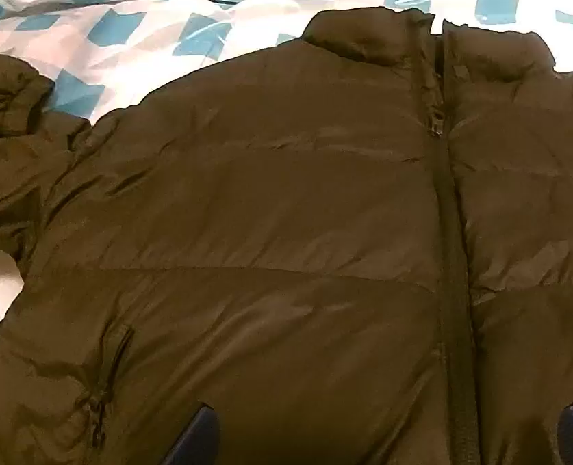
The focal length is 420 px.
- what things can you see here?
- a puffer jacket, patterned fabric, dark gripper tips
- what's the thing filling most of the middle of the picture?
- it's a dark brownish puffer jacket laid out flat.
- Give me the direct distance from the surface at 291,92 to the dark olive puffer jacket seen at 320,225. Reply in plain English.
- About 15.1 centimetres, straight-line.
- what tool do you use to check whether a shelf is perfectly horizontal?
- a spirit level
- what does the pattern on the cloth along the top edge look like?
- it has blue check-like patches on a white background.
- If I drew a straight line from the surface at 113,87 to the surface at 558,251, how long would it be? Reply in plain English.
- Roughly 42.5 centimetres in a straight line.
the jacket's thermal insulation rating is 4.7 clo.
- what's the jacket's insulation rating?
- 4.7 clo
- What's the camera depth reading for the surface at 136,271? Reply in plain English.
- 19.8 centimetres or so.
